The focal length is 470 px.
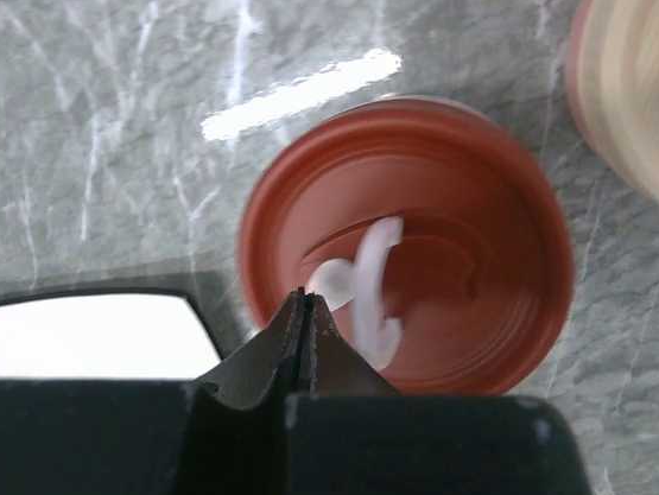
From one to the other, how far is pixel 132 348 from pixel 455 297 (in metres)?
0.231

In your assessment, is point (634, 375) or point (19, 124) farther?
point (19, 124)

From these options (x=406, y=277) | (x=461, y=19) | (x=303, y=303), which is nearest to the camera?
(x=303, y=303)

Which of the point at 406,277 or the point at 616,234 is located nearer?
the point at 406,277

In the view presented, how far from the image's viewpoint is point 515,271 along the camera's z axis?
14.8 centimetres

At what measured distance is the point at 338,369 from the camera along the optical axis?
0.278 ft

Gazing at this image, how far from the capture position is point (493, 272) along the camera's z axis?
150mm

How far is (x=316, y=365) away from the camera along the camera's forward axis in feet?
0.283

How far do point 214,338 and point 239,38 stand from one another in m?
0.165

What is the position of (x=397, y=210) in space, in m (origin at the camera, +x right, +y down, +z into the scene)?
(0.022, -0.012, 0.151)

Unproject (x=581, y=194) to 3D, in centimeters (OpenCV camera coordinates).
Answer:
(11.7, -2.5, 21.5)

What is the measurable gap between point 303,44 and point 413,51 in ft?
0.174

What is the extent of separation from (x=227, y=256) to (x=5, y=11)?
184 millimetres

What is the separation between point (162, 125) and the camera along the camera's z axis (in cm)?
25.6

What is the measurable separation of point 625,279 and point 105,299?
0.293 m

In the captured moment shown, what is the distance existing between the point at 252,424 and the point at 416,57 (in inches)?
7.95

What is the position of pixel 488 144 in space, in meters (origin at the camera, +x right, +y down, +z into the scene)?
(0.046, -0.030, 0.135)

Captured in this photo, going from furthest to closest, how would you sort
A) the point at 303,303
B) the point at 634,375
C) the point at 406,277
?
the point at 634,375 > the point at 406,277 > the point at 303,303

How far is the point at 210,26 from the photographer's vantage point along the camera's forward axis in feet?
0.757

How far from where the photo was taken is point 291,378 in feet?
0.267

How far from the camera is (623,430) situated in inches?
9.94

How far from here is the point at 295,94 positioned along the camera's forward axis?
23.2cm

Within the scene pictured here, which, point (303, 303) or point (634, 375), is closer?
point (303, 303)
